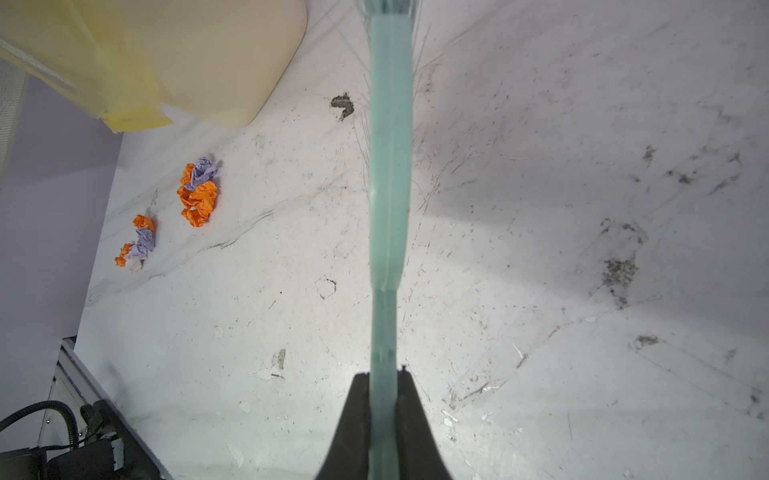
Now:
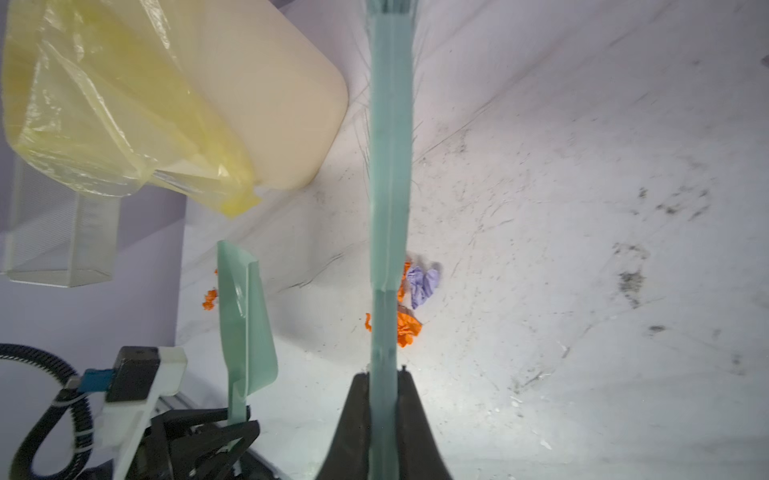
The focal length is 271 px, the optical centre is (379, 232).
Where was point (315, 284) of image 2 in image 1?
[238, 245]
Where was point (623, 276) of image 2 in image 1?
[609, 264]
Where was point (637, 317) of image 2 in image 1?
[621, 322]
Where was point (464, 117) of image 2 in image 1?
[436, 49]
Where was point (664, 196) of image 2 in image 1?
[678, 158]
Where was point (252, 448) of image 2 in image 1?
[142, 437]
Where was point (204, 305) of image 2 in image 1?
[117, 260]
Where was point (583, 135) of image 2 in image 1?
[580, 73]
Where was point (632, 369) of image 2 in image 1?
[607, 393]
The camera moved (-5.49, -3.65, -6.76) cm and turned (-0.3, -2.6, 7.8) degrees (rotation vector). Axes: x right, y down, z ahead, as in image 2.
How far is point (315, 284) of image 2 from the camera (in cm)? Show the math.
Same point in image 1: (238, 245)
Lens distortion: small
Corrected for the turn = (238, 245) rotated by (0.3, 2.6, -7.8) degrees = (256, 261)
Parallax in x = 256 - 315 = -59 px
Pixels from centre = 256 - 379 = -123 px
Depth = (focal length · move right - pixels from centre · move ahead) / parallax = (271 · (-5.49) - (-123) · (-6.76)) / (-59) = (-1487.79 - 831.48) / (-59) = -2319.27 / (-59) = 39.3 cm
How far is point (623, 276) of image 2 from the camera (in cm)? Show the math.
Same point in image 1: (609, 264)
Lens distortion: small
Corrected for the turn = (609, 264) rotated by (0.3, 2.6, -7.8) degrees = (633, 230)
Parallax in y = 230 - 276 = -46 px
Pixels from centre = 230 - 232 = -2 px
Depth = (focal length · move down - pixels from centre · move ahead) / parallax = (271 · (-3.65) - (-2) · (-6.76)) / (-46) = (-989.15 - 13.52) / (-46) = -1002.67 / (-46) = 21.8 cm
